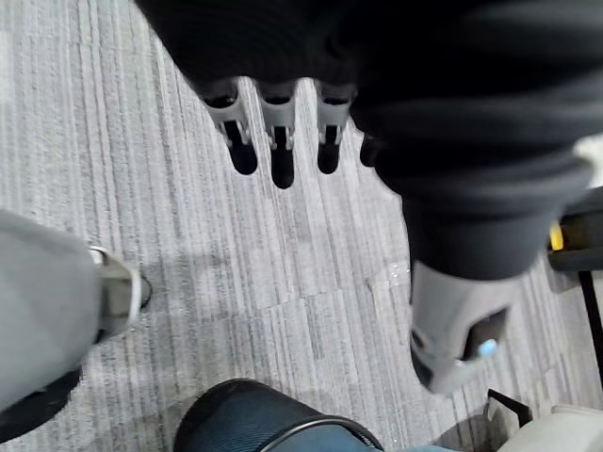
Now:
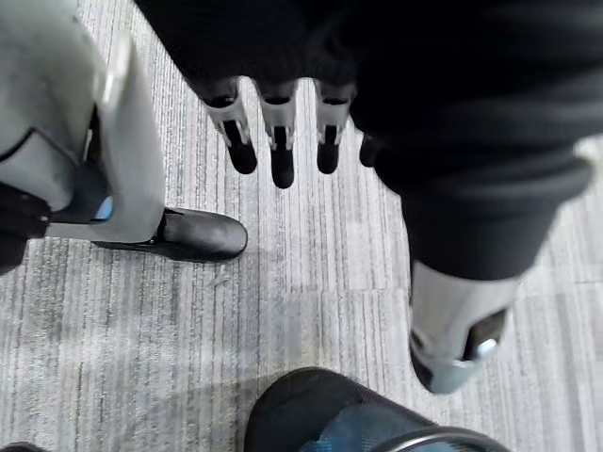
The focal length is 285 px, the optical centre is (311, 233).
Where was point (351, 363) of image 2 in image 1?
[265, 371]
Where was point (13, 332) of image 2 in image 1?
out of view
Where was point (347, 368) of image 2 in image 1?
[261, 376]
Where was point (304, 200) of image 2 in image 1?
[206, 235]
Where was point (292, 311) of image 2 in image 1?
[206, 339]
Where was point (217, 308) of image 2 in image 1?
[129, 353]
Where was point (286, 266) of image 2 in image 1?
[196, 300]
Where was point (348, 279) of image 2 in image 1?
[255, 300]
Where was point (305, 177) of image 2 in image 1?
[205, 213]
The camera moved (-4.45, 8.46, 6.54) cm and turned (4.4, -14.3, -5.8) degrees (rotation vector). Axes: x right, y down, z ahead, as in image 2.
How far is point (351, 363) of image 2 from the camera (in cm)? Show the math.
Same point in image 1: (265, 371)
Lens distortion: small
Without the rotation = (265, 371) rotated by (-4.4, 14.3, 5.8) degrees = (321, 395)
Parallax in y = 395 - 363 = 32 px
Pixels from centre = 395 - 233 = 162 px
Depth = (focal length * move down - pixels from centre * move ahead) / parallax = (285 * 8.46 - 162 * 6.54) / 32 = (2411.1 - 1059.48) / 32 = 1351.62 / 32 = 42.2 cm
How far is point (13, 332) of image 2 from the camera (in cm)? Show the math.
Same point in image 1: out of view, so can't triangulate
Depth by eye: about 33.7 cm
